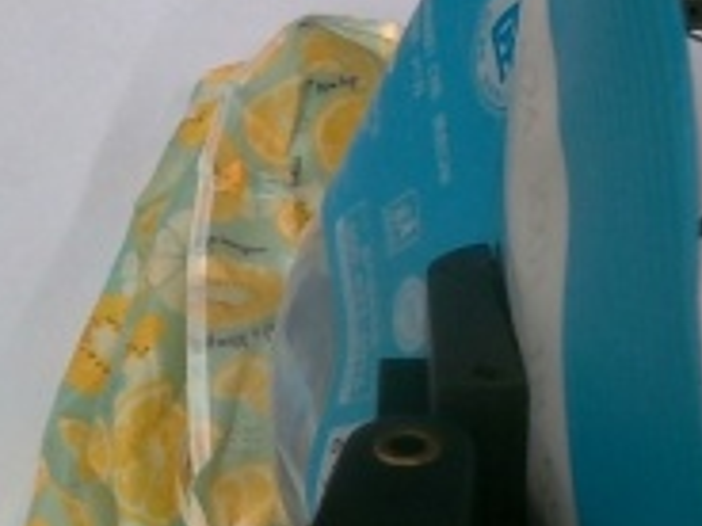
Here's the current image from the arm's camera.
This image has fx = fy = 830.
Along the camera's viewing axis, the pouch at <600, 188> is 73 millimeters out.
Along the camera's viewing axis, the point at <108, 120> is 445 millimeters out.
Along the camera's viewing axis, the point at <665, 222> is 65 millimeters out.
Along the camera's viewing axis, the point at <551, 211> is 81 millimeters out.
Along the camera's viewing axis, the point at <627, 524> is 67 millimeters out.
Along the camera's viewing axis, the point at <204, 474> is 300 millimeters out.
